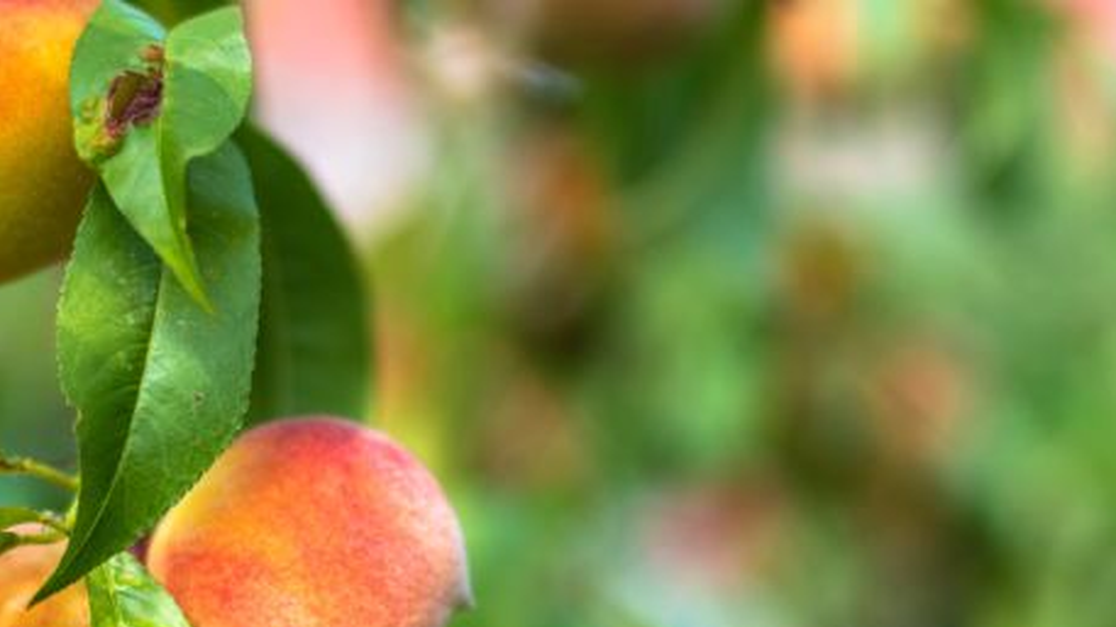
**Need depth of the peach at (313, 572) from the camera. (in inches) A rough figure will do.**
~23 in

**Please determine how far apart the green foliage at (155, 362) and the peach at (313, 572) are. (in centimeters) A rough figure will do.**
~7 cm

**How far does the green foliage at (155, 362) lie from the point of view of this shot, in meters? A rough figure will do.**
~0.54 m

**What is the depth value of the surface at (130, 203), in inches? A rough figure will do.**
~21 in

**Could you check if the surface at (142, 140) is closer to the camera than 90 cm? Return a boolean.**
true

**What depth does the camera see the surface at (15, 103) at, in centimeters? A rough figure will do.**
~57 cm

